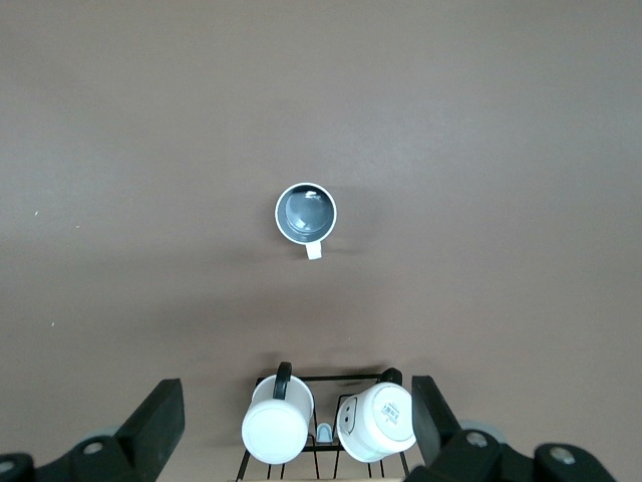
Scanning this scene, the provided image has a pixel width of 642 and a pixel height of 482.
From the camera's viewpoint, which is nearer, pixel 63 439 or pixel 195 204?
pixel 195 204

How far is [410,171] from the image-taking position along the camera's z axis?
0.603m

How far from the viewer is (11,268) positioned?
634 mm

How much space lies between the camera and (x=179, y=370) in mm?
656

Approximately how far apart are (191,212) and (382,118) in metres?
0.333

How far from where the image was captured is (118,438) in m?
0.114

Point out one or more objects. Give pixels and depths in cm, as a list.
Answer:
- cup (304, 214): 60.5 cm

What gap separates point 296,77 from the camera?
58.5cm

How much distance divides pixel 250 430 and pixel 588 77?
703mm

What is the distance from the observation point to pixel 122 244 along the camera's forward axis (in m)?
0.626

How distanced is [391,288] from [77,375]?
554 mm

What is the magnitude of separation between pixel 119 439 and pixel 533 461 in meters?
0.116

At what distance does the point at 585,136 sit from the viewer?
0.590m

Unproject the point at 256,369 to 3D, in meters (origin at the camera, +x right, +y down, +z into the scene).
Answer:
(-0.113, 0.213, 0.653)

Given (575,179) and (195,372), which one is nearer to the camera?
(575,179)

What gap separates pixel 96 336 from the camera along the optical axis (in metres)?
0.649

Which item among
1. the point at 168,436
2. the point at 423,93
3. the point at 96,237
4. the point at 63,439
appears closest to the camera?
the point at 168,436

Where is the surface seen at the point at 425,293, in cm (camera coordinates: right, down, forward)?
(16.6, 8.3, 63.0)
